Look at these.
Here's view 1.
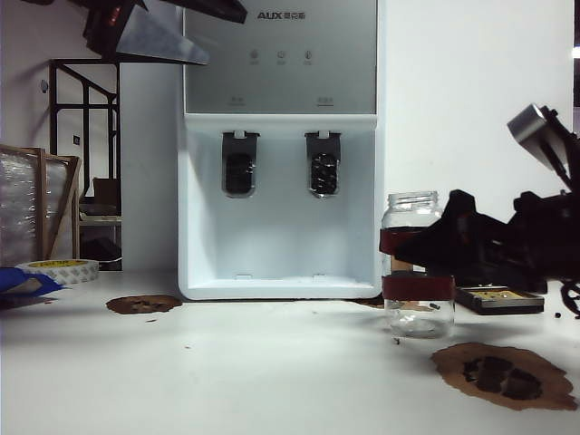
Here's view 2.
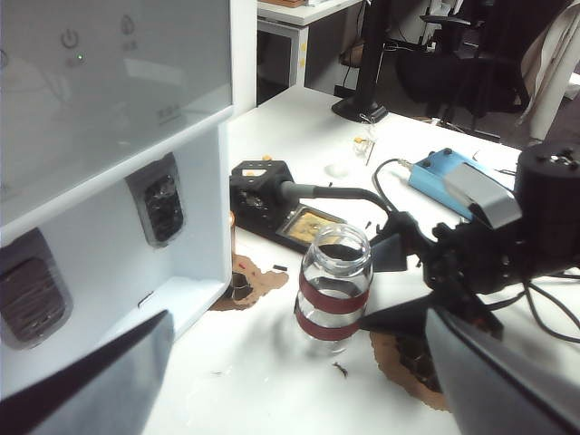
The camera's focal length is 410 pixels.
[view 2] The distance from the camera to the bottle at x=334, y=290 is 339 millimetres.
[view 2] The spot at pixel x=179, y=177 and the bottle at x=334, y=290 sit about 163 millimetres from each other.
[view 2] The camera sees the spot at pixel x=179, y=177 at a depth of 353 millimetres.
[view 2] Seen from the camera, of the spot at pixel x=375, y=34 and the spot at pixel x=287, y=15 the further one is the spot at pixel x=287, y=15.
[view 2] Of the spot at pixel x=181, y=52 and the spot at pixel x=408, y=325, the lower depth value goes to the spot at pixel x=181, y=52.
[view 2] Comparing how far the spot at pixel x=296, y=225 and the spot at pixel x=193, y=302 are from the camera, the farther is the spot at pixel x=296, y=225.
